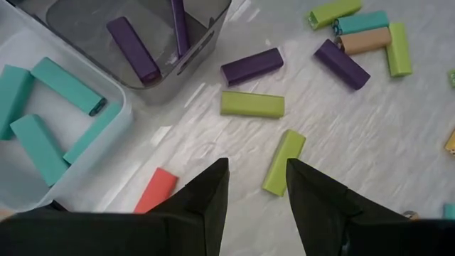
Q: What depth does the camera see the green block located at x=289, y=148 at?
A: 0.265 meters
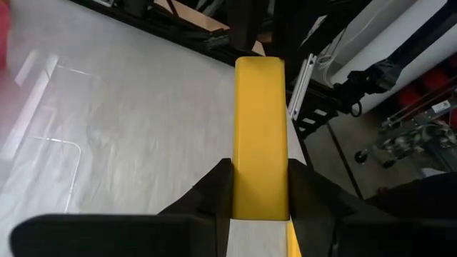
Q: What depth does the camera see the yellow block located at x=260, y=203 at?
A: 0.094 meters
